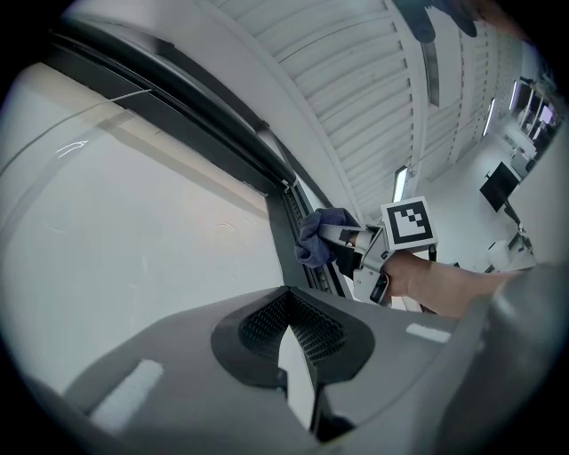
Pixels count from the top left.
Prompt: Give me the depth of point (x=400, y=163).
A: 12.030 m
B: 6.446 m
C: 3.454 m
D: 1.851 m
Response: D

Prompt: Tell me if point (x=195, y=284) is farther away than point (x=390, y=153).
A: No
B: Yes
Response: A

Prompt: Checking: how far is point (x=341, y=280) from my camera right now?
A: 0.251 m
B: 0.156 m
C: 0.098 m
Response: A

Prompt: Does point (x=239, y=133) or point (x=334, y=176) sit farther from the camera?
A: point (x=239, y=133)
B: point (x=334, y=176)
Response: B

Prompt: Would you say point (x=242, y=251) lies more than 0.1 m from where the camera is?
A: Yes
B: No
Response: A

